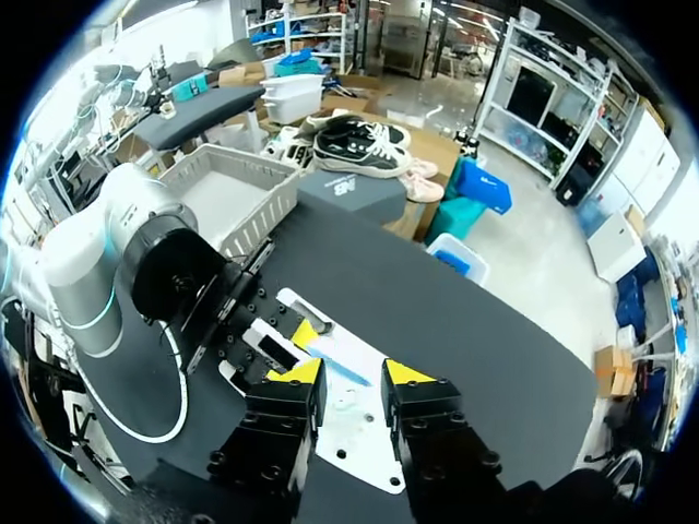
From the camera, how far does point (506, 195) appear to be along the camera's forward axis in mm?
1022

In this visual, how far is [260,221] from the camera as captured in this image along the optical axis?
34.2 centimetres

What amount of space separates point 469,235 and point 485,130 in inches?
73.43

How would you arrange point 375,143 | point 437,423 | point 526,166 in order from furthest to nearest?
1. point 526,166
2. point 375,143
3. point 437,423

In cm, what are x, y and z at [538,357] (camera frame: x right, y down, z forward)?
(32.1, 14.5, 28.6)

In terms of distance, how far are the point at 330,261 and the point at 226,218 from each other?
0.24m

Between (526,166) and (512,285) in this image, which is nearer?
(512,285)

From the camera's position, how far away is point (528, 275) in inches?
50.38

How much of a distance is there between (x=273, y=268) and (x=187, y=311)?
0.683 feet

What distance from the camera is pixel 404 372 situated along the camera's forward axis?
3.77 inches

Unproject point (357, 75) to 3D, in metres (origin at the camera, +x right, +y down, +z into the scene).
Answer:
(0.036, -2.154, 1.812)

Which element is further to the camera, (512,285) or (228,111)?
(512,285)

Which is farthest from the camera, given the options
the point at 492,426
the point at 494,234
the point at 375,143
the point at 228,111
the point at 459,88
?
the point at 459,88

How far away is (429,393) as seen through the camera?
0.254 feet

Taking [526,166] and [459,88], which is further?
[459,88]

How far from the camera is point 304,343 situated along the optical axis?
0.493 feet

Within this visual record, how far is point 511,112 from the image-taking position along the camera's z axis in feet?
5.36

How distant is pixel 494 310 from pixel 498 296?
3.575 feet

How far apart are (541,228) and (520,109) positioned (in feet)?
4.61

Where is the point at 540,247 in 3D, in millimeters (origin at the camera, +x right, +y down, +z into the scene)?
(1501, -218, 1413)

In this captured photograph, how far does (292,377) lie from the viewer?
89 mm

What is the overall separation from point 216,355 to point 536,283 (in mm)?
1772

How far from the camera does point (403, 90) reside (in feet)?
9.41
